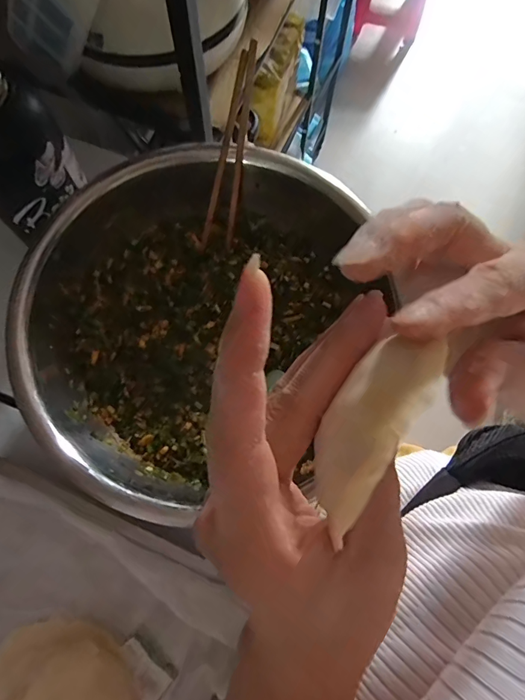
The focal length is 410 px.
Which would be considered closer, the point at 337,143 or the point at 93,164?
the point at 93,164

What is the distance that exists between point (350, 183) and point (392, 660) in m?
1.837

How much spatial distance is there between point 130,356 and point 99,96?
0.367m

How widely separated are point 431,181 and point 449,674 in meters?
1.891

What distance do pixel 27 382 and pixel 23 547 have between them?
6.77 inches

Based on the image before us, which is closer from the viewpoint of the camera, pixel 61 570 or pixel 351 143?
pixel 61 570

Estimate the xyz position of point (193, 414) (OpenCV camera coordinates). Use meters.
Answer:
(-0.068, 0.063, 0.407)

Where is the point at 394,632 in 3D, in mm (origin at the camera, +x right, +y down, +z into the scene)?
(79, 168, 246)

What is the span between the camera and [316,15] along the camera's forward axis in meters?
0.865

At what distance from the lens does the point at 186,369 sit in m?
0.424

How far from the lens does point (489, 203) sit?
1.849 metres

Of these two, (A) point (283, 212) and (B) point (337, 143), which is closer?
(A) point (283, 212)

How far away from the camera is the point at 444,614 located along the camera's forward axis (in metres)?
0.239

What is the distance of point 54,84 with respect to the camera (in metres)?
0.518

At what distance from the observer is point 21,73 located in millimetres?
517

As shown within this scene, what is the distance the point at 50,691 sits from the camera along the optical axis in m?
0.349

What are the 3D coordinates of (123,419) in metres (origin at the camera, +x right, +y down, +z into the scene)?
(-0.139, 0.069, 0.411)

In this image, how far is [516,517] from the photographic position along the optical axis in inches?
11.16

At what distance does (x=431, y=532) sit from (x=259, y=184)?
369mm

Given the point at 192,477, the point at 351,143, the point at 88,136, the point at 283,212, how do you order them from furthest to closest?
the point at 351,143 → the point at 88,136 → the point at 283,212 → the point at 192,477

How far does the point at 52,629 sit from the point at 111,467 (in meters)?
0.183

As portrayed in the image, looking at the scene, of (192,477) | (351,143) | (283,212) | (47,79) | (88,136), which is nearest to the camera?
(192,477)

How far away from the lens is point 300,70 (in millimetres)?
1105
